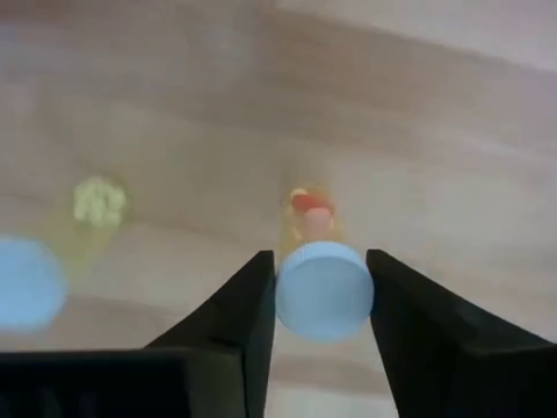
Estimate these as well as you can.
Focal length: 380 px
> For this image, determine the depth of the spot at [115, 281].
The distance between the camera and the spot at [115, 281] comes out to 184 millimetres.
> What is the depth value of the yellow bottle @ [9, 279]?
Seen from the camera, the yellow bottle @ [9, 279] lies at a depth of 107 millimetres.
> Checking: how far is the spot at [120, 238] from my camera right now?
The range from the camera to the spot at [120, 238] is 172 millimetres.
> How far away from the viewer does the spot at [152, 35] sit?
The camera sees the spot at [152, 35] at a depth of 134 millimetres.
> For this image, is the spot at [106, 197] less than 87 millimetres away from the camera?
nope
> Find the distance between the spot at [552, 274] and the camera.
From where the picture was taken, the spot at [552, 274] is about 180 millimetres away.
> Say the depth of the spot at [107, 301].
Along the camera's viewing axis, the spot at [107, 301] is 189 millimetres out.
> distance the spot at [120, 238] and the yellow bottle @ [9, 279]
The real-world distance between the spot at [120, 238] and the yellow bottle @ [9, 279] is approximately 66 millimetres.
